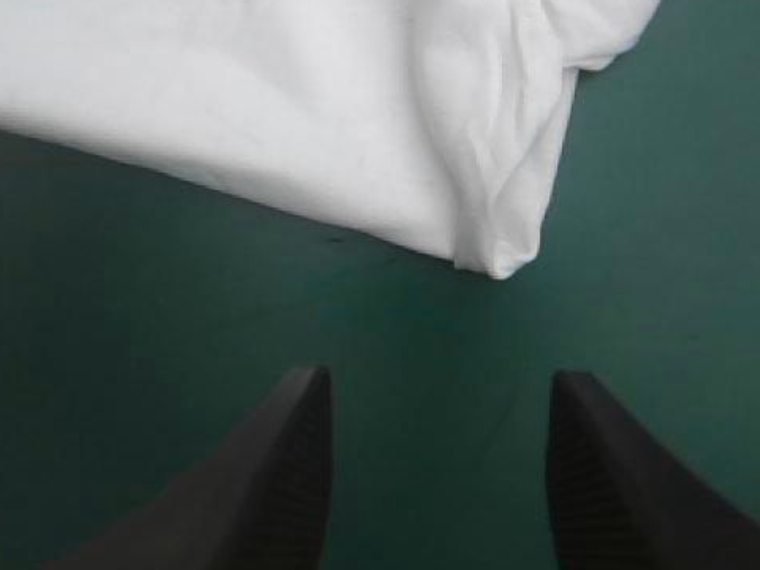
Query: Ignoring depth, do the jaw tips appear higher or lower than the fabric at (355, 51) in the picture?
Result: lower
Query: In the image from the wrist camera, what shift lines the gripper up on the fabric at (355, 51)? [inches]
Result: 1.0 in to the left, 1.4 in up
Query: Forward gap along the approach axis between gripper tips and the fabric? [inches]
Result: 5.7 in
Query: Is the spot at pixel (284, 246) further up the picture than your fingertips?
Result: yes
